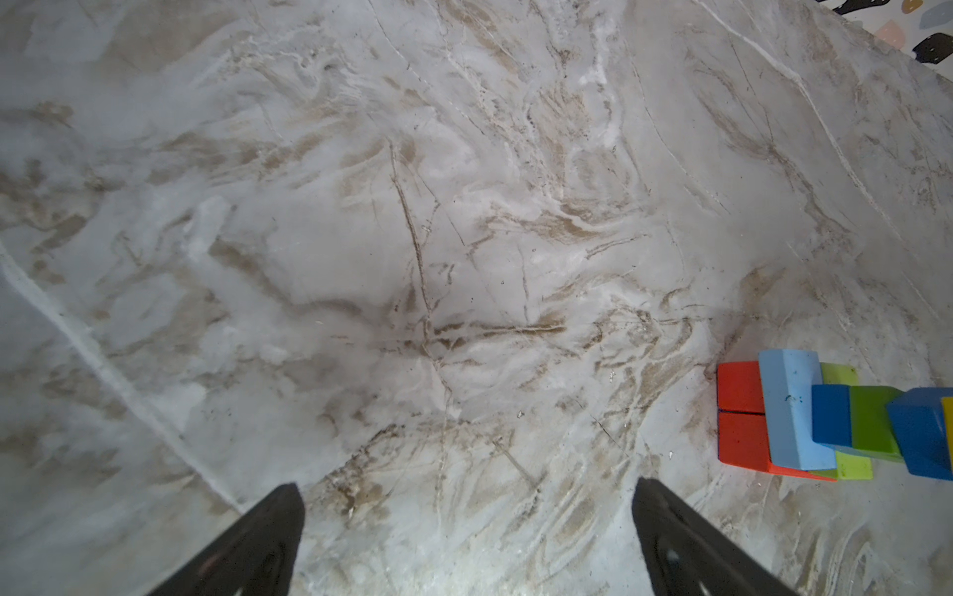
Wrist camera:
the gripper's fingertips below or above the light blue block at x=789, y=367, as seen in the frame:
below
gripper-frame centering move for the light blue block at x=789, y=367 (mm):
right 181 and down 22
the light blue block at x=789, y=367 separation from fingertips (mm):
204
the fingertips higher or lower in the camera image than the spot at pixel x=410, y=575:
higher
